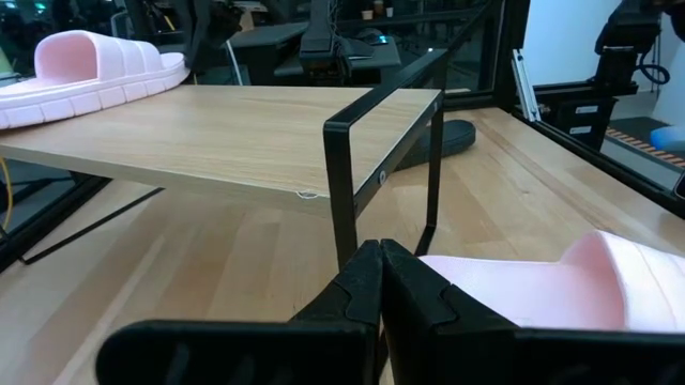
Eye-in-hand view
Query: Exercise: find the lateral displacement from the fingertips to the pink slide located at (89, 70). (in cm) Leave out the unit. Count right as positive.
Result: -28.3
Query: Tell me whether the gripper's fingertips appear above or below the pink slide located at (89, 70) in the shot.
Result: below
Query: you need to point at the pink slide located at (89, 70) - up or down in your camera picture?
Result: up
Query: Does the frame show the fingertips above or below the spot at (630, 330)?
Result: above
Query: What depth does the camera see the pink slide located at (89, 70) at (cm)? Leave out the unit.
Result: 36.3
